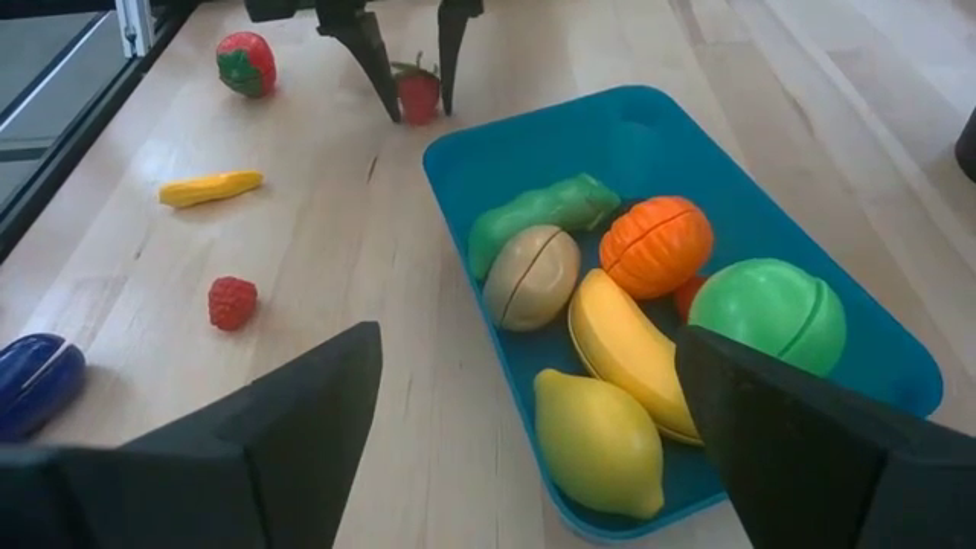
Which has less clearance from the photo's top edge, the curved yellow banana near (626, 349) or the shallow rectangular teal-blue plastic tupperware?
the shallow rectangular teal-blue plastic tupperware
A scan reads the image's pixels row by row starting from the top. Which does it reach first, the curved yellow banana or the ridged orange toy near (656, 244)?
the ridged orange toy
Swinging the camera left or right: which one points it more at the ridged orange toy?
right
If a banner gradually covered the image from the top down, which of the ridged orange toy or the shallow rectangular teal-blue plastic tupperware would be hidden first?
the shallow rectangular teal-blue plastic tupperware
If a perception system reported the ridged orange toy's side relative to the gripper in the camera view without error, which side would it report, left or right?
right
